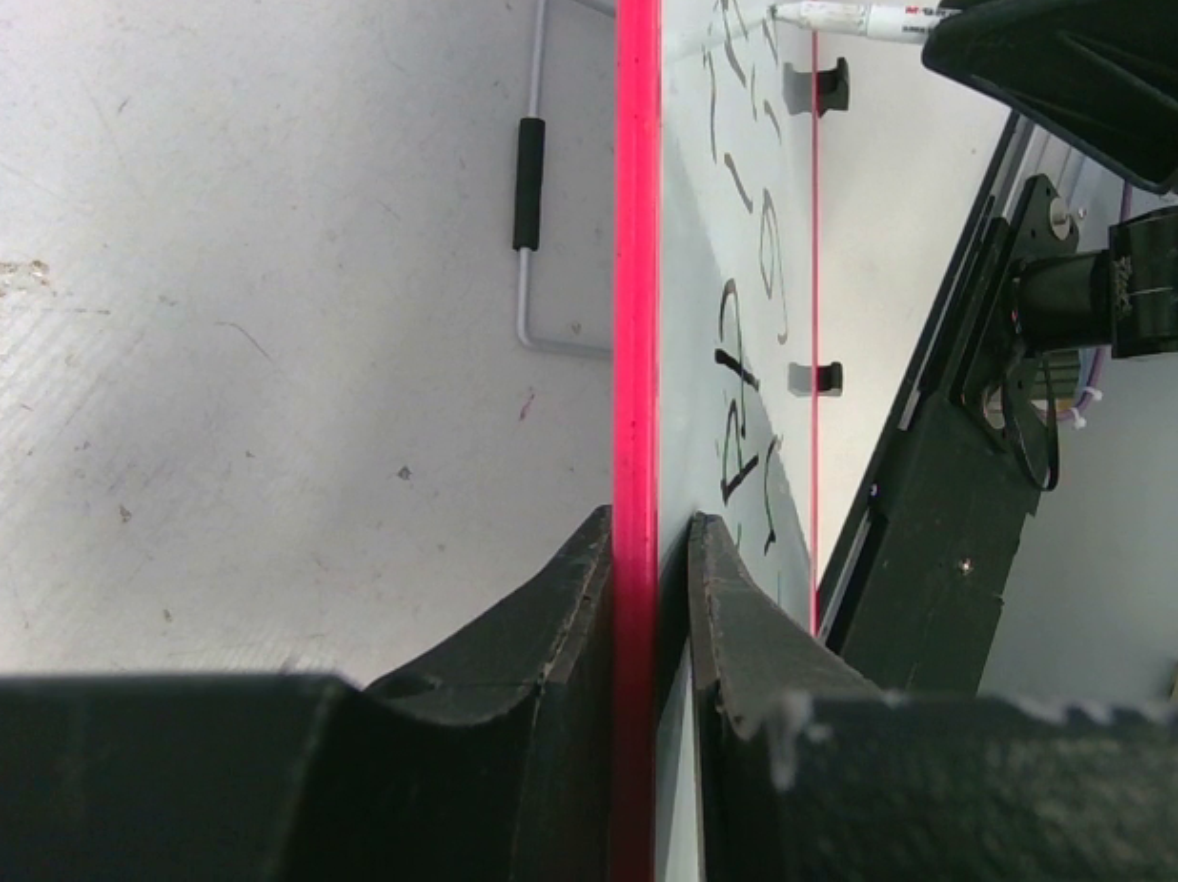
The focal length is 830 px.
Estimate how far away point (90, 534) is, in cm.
24.2
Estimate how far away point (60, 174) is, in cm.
23.9
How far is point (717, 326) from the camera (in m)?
0.164
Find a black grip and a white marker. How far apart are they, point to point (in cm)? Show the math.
Black grip: pixel (530, 134), depth ≈ 33.5 cm
White marker: pixel (883, 23), depth ≈ 24.3 cm
Gap in the image plane ≈ 12.2 cm
Depth gap = 33.5 − 24.3 = 9.2 cm
Straight-line distance = √(gap in the image plane² + depth gap²) = √(12.2² + 9.2²) = 15.3 cm
